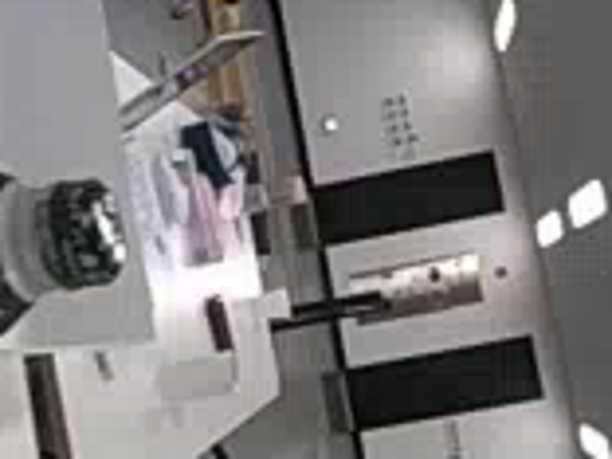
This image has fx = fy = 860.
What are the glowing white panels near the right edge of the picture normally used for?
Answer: They are normally used to light up the room.
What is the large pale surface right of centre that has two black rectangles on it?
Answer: It is a wall of the room.
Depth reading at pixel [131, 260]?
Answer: Maybe 0.52 metres.
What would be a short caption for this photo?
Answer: Sideways view of a cluttered indoor workspace
